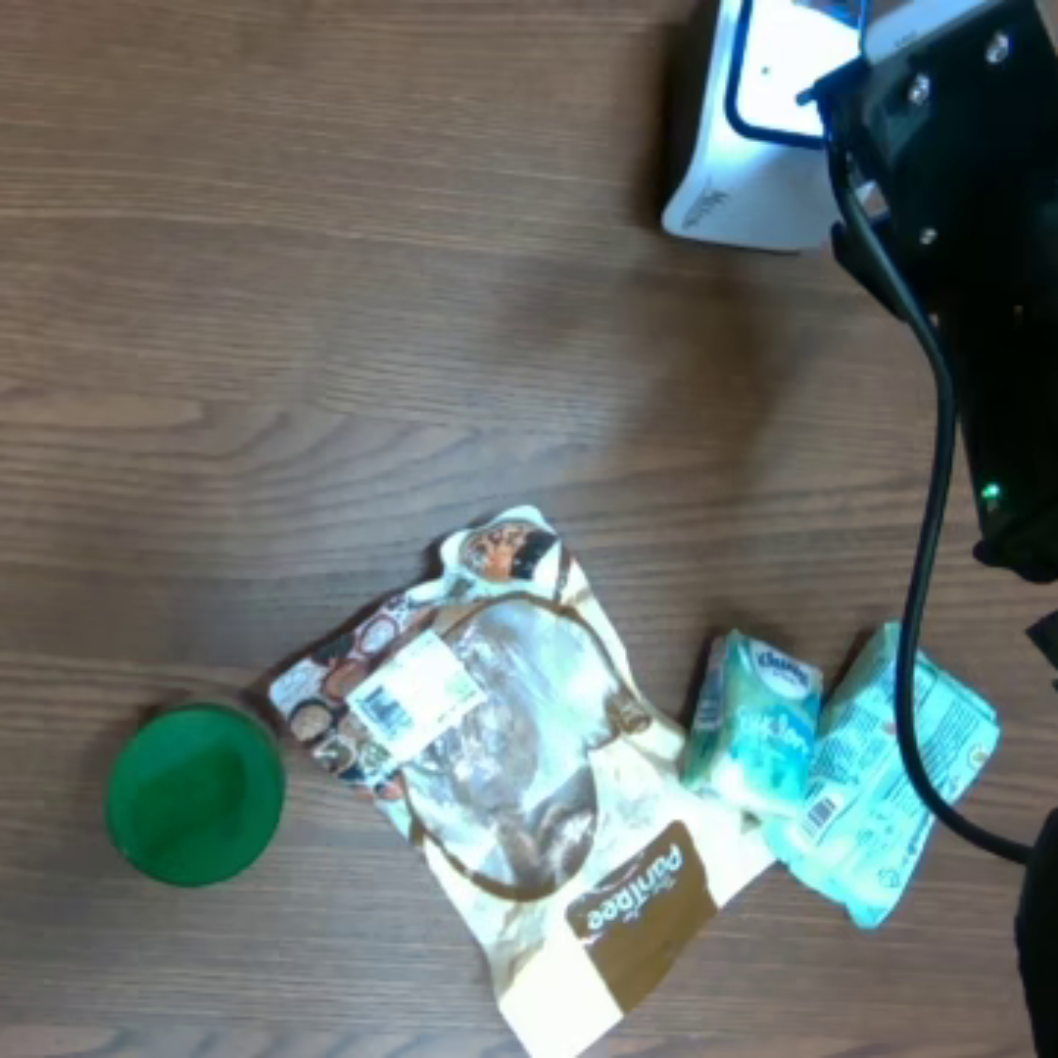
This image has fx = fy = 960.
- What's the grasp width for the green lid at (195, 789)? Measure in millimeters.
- 63 millimeters
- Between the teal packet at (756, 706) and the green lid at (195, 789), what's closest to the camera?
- the green lid
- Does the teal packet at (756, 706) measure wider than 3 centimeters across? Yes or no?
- yes
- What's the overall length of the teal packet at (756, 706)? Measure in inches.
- 2.9 inches
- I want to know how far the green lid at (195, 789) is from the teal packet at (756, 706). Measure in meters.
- 0.248 meters
